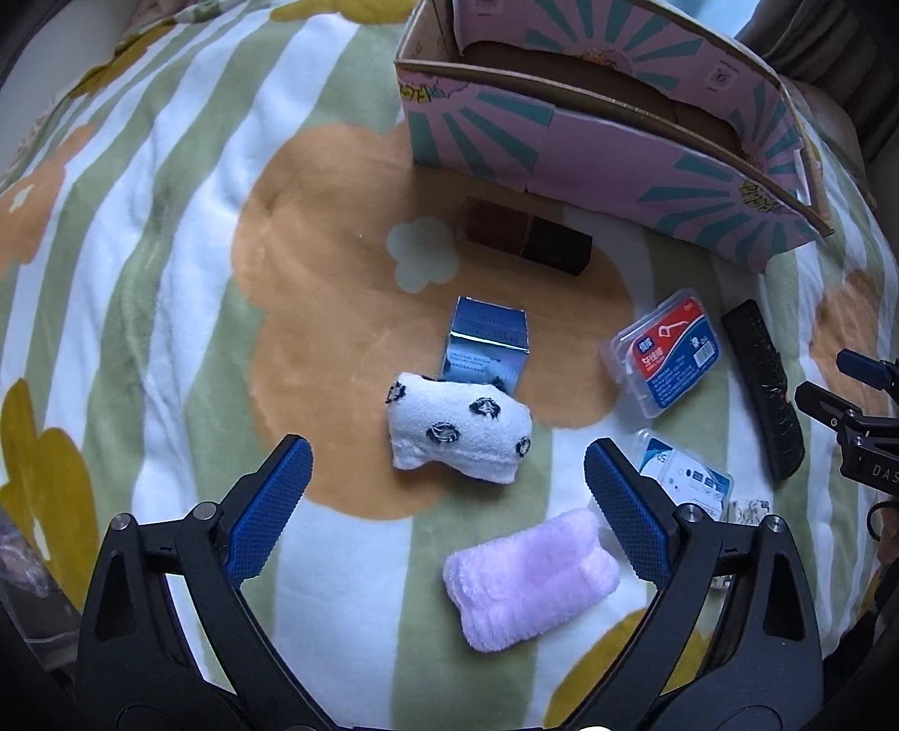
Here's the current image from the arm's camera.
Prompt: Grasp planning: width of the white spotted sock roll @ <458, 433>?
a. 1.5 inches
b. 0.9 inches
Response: a

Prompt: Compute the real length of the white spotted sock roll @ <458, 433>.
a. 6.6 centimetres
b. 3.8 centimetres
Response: a

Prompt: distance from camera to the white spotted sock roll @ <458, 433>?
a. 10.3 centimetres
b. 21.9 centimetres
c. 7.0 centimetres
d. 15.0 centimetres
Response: d

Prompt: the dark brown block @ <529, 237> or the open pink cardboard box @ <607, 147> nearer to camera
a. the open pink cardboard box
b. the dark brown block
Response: a

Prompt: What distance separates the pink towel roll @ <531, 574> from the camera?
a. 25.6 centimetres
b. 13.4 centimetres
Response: b

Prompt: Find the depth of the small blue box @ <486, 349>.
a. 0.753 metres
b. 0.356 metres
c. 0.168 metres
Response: c

